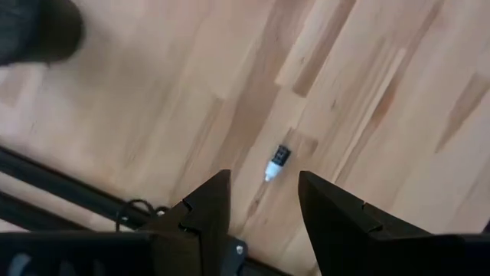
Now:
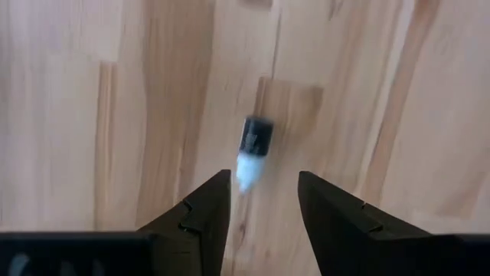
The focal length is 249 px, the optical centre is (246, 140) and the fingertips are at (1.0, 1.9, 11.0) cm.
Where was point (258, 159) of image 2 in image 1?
[278, 167]
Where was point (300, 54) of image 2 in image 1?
[312, 122]
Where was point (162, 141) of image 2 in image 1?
[232, 145]
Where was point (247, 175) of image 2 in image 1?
[270, 172]
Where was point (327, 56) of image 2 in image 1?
[324, 127]
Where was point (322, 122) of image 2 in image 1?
[314, 158]
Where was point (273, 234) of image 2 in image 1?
[272, 211]
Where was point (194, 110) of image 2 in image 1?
[254, 134]
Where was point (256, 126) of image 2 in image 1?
[283, 150]
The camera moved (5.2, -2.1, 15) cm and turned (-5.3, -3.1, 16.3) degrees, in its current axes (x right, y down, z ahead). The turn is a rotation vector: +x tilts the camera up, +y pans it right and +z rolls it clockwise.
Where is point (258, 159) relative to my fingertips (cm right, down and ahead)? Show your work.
In image 1: (278, 167)
Lens distortion: small
Corrected for the turn = (278, 167) rotated by (5.3, 3.1, -16.3) degrees = (295, 132)
Parallax in x = 295 - 258 = 37 px
Pixels from centre = 295 - 246 = 49 px
Depth = (focal length · move right - pixels from centre · move ahead) / parallax = (249 · 5.2 - 49 · 15) / 37 = (1294.8 - 735) / 37 = 559.8 / 37 = 15.1 cm
Right of the camera = (x - centre x) · depth / focal length = (258 - 246) · 15.1 / 249 = 0.7 cm
Down from the camera = (y - centre y) · depth / focal length = (159 - 140) · 15.1 / 249 = 1.2 cm
Offset = (right, down, depth) - fingertips = (0.7, 1.2, 15.1) - (1.0, 1.9, 11.0) = (-0.3, -0.7, 4.1) cm
Would closing now pinch that exact spot? no
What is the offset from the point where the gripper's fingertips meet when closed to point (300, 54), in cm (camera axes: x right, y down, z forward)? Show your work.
In image 1: (312, 122)
Lens distortion: small, but the shift is too small to rely on once the turn is undone
Depth by eye ≈ 15.6 cm
Right of the camera = (x - centre x) · depth / focal length = (300 - 246) · 15.6 / 249 = 3.4 cm
Down from the camera = (y - centre y) · depth / focal length = (54 - 140) · 15.6 / 249 = -5.4 cm
Offset = (right, down, depth) - fingertips = (3.4, -5.4, 15.6) - (1.0, 1.9, 11.0) = (2.4, -7.3, 4.6) cm
Would closing now pinch that exact spot? no
